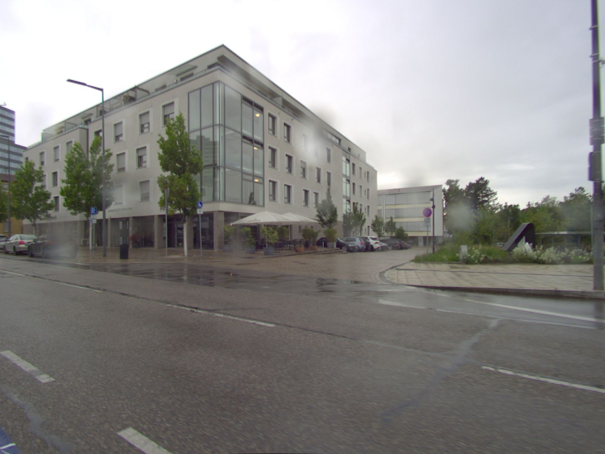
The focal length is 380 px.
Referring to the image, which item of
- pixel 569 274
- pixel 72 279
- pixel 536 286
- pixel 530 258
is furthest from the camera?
pixel 530 258

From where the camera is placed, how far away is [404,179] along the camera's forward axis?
78.0 ft

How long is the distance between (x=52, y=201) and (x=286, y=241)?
104ft

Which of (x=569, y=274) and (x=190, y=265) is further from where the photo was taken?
(x=190, y=265)

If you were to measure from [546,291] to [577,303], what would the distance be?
0.61m

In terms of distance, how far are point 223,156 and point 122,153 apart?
44.8ft

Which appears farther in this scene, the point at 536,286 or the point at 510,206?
the point at 510,206

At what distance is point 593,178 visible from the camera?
9.40 metres

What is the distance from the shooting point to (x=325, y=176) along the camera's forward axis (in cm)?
4799

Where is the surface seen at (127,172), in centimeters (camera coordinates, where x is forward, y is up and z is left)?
(3453, 498, 1653)

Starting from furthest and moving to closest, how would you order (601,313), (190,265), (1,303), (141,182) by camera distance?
(141,182) > (190,265) > (601,313) > (1,303)

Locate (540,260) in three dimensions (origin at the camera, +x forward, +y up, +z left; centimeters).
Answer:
(2317, -192, -1391)

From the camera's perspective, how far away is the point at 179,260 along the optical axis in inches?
822

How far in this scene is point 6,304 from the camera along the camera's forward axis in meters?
7.73

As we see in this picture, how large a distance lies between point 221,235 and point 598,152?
73.0ft

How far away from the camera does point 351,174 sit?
58795mm

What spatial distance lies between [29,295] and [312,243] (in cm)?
2102

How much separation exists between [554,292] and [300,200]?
105 ft

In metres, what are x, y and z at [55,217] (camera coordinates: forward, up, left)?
(44.24, 1.12, 30.34)

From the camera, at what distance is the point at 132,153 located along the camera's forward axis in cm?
3407

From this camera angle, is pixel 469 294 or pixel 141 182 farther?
pixel 141 182

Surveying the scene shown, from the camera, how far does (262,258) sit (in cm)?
2351

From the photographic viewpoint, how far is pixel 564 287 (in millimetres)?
9528
